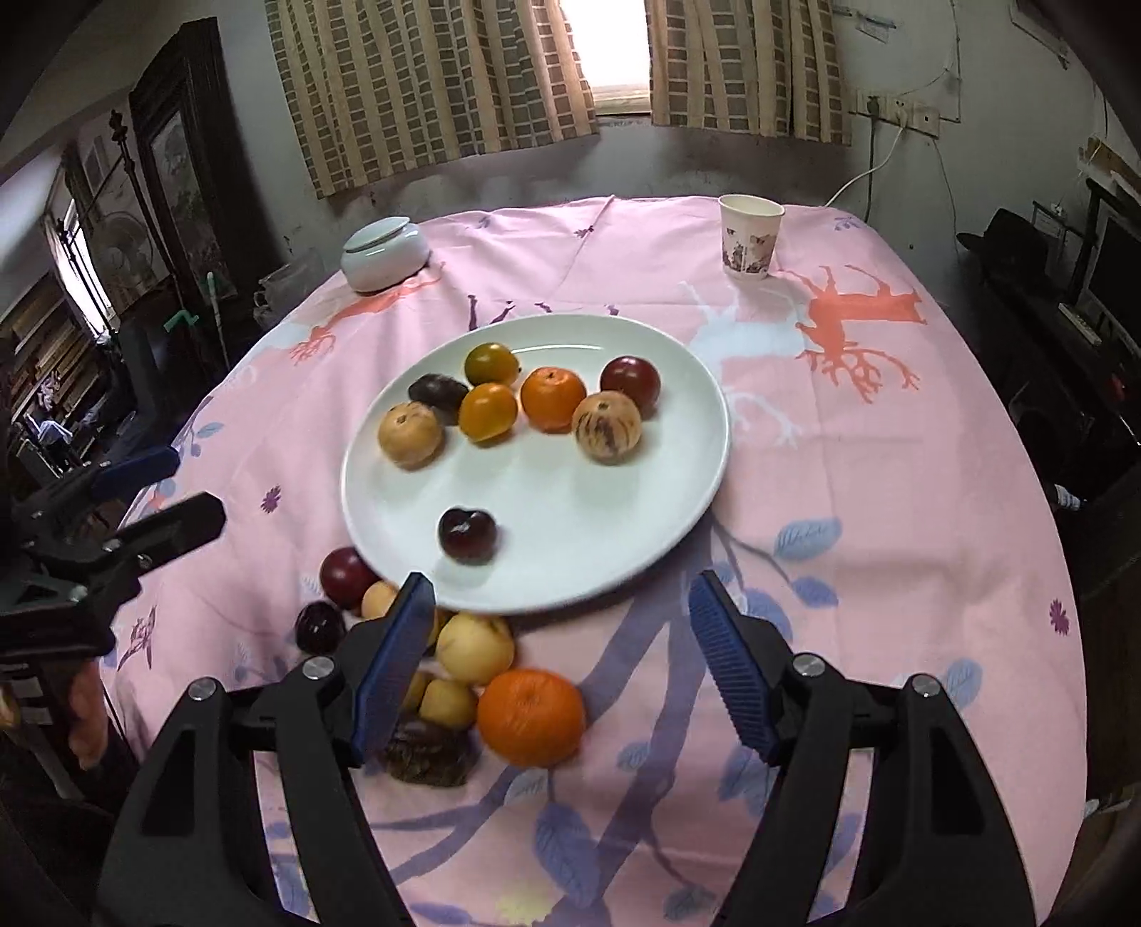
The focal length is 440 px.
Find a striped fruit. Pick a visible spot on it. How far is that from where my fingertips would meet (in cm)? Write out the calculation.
Where the fingertips would meet: at (568, 587), depth ≈ 12.9 cm
Striped fruit: at (607, 427), depth ≈ 25.3 cm
Ahead = object depth - fingertip depth = 25.3 - 12.9 = 12.4 cm
Right of the fingertips ≈ 2.4 cm
Down from the fingertips ≈ -5.9 cm
Total distance = √(ahead² + right² + down²) = √(12.4² + 2.4² + (-5.9)²) = 13.9 cm
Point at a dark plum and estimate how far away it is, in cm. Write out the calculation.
Position in the image: (468, 535)
Opposite edges: (437, 533), (496, 539)
Span in pixels = √((496 - 437)² + (539 - 533)²) = 59 px
Actual span ≈ 3.3 cm
Distance = focal length × actual span / span in pixels = 440 × 3.3 / 59 = 24.6 cm
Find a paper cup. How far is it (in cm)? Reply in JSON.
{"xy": [749, 236], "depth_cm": 37.6}
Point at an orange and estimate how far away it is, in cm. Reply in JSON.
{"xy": [530, 715], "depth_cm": 15.8}
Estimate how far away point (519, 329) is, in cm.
35.9
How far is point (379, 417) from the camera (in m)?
0.314
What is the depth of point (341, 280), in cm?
63.2
